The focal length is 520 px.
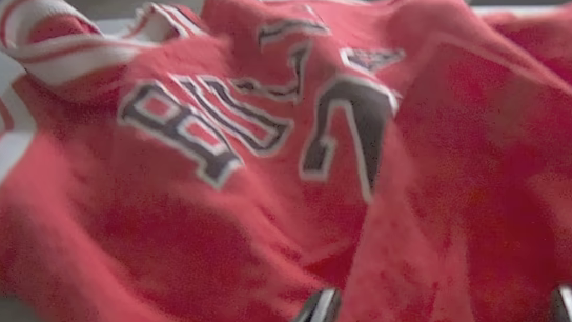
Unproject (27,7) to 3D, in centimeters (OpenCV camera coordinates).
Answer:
(-11.5, -6.9, 28.7)

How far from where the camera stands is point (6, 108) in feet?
0.936

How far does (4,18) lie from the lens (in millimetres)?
291

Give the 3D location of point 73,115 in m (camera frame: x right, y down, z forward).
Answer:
(-0.093, -0.020, 0.276)

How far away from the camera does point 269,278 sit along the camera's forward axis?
145 mm

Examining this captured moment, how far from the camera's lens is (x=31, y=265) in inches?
7.20

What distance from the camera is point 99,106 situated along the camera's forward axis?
0.272m

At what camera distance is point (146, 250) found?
0.578 feet

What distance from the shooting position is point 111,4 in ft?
6.648

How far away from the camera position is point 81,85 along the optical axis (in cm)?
27.0

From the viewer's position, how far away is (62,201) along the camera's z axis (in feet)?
0.671

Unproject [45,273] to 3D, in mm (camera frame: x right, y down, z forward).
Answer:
(-69, 34, 175)
